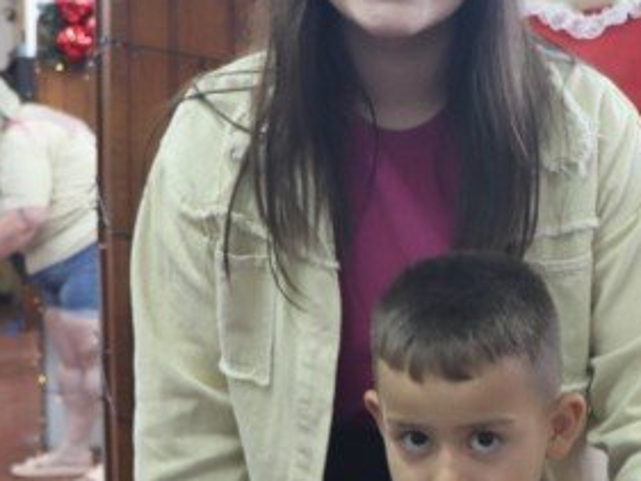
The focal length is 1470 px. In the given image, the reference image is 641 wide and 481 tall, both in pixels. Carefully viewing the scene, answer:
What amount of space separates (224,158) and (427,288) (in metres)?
0.27

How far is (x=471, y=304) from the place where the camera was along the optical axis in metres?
1.27

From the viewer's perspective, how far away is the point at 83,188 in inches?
223

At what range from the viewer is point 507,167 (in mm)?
1398

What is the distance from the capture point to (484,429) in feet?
4.20

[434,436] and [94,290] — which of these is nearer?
[434,436]

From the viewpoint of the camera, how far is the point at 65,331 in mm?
5552

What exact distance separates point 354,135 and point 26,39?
8821 mm

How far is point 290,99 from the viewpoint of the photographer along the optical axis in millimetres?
1439

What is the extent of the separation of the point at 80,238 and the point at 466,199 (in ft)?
13.8

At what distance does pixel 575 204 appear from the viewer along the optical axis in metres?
1.41

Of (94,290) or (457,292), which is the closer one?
(457,292)

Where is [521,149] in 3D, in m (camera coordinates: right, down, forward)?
(0.19, -0.09, 1.40)

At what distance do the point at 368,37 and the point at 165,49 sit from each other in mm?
942

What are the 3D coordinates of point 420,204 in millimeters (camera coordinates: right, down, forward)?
(100, -36, 1463)

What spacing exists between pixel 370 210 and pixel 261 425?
9.4 inches

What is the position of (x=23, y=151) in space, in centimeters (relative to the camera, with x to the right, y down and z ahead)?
(-109, -32, 556)

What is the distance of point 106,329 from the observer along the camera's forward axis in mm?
2511

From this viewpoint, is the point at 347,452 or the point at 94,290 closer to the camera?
the point at 347,452

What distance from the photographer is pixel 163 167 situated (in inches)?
58.5

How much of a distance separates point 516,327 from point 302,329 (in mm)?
233
